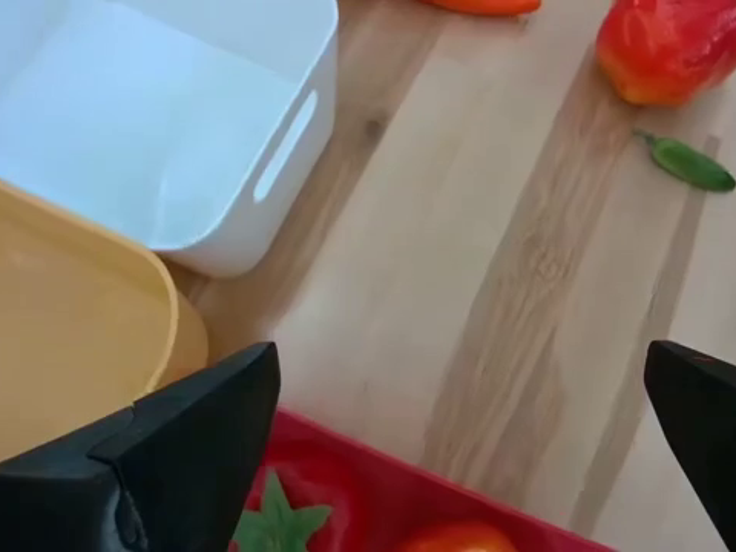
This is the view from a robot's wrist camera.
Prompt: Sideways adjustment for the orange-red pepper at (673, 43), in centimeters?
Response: right: 12.2

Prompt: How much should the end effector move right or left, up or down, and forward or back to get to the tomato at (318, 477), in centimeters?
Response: left: 4.8, down: 8.0, forward: 5.6

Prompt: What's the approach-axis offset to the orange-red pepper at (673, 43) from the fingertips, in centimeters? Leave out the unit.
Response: 18.5

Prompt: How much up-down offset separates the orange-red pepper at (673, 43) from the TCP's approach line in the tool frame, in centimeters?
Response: up: 8.4

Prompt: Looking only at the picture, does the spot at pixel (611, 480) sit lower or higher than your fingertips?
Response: lower

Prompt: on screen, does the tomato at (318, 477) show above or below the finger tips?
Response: below

